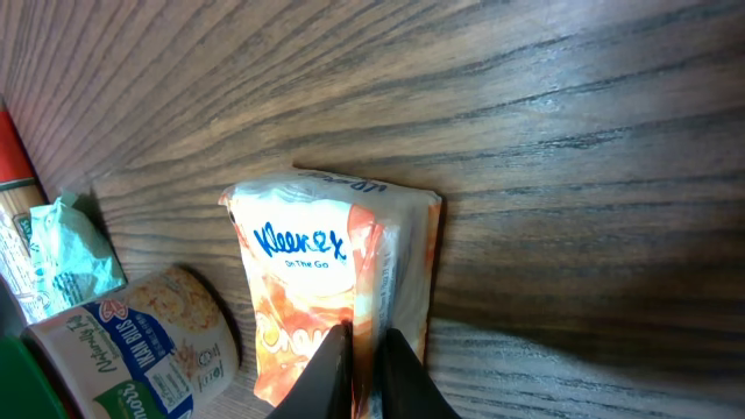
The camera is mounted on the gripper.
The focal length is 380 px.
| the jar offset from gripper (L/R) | 9.1 cm left |
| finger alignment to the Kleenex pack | 1.1 cm left; 2.0 cm up |
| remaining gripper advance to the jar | 3.7 cm |
